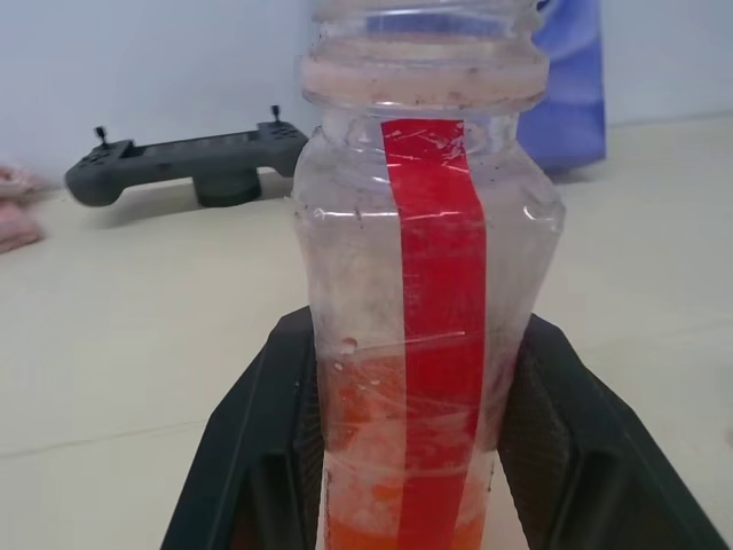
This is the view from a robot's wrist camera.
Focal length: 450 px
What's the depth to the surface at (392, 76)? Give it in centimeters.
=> 6.3 centimeters
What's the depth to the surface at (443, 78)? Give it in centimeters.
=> 6.2 centimeters
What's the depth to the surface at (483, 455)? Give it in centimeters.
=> 7.8 centimeters
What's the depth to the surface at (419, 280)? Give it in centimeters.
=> 6.2 centimeters
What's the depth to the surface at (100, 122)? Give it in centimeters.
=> 48.8 centimeters
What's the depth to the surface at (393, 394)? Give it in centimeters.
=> 6.8 centimeters
